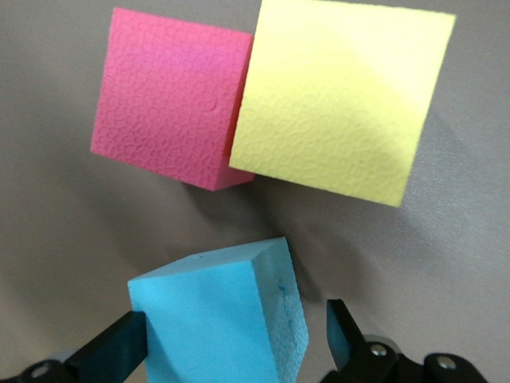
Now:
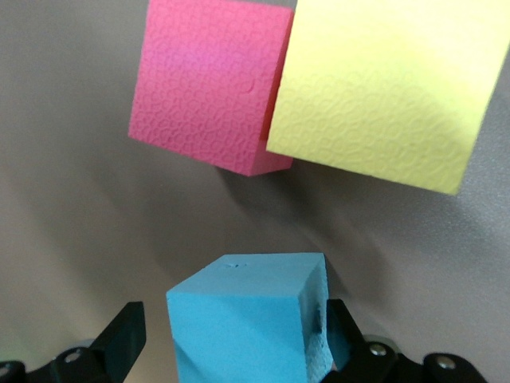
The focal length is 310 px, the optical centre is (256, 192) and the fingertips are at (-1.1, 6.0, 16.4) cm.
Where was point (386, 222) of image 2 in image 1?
[344, 230]
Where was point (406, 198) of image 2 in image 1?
[360, 208]
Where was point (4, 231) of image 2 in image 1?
out of view
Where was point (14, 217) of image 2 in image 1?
out of view
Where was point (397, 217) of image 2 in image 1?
[353, 225]
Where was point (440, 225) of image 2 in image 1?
[391, 231]
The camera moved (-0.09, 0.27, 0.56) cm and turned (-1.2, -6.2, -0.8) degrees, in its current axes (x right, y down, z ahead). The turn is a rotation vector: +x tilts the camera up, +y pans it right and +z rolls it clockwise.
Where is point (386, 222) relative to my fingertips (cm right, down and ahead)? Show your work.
Match in image 1: (344, 230)
Lens distortion: small
With the camera's turn undone = (344, 230) rotated by (1.2, 6.2, 0.8) degrees = (381, 226)
Shift in x = 381 − 386 = -5 px, too small to triangulate
Depth by eye ≈ 15.4 cm
Right of the camera = (x − centre x) × depth / focal length = (386 − 256) × 15.4 / 310 = 6.5 cm
Down from the camera = (y − centre y) × depth / focal length = (222 − 192) × 15.4 / 310 = 1.5 cm
Offset = (right, down, depth) − fingertips = (6.5, 1.5, 15.4) − (-1.1, 6.0, 16.4) = (7.6, -4.5, -1.0) cm
Between the fingers? no
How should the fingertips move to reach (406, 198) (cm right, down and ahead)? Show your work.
Match in image 1: (360, 208)
Lens distortion: small
With the camera's turn undone = (360, 208) rotated by (1.2, 6.2, 0.8) degrees = (399, 204)
Shift in x = 399 − 406 = -7 px, too small to triangulate
Depth by eye ≈ 15.0 cm
Right of the camera = (x − centre x) × depth / focal length = (406 − 256) × 15.0 / 310 = 7.3 cm
Down from the camera = (y − centre y) × depth / focal length = (198 − 192) × 15.0 / 310 = 0.3 cm
Offset = (right, down, depth) − fingertips = (7.3, 0.3, 15.0) − (-1.1, 6.0, 16.4) = (8.4, -5.7, -1.4) cm
Between the fingers? no
